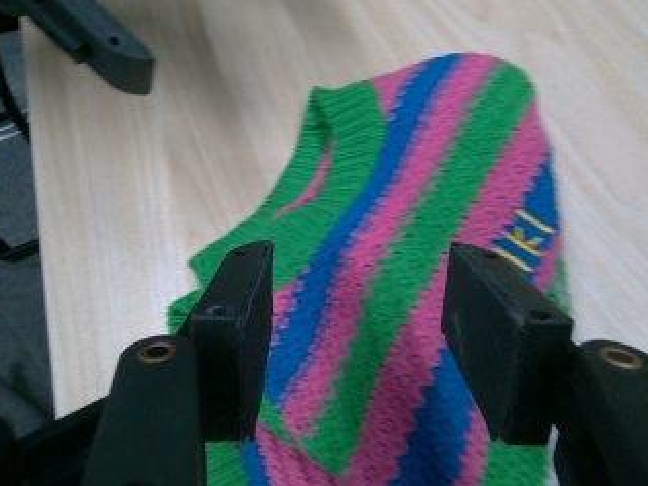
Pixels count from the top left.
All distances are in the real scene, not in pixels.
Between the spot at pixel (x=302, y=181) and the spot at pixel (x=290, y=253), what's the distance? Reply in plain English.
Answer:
Around 42mm.
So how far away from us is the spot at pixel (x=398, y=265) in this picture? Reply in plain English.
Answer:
Maybe 140mm.
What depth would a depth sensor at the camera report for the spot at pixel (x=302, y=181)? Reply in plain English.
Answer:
I'd estimate 189mm.
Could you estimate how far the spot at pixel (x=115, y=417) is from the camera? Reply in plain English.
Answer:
52mm from the camera.
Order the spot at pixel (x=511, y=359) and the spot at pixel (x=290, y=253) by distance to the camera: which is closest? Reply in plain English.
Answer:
Looks like the spot at pixel (x=511, y=359).
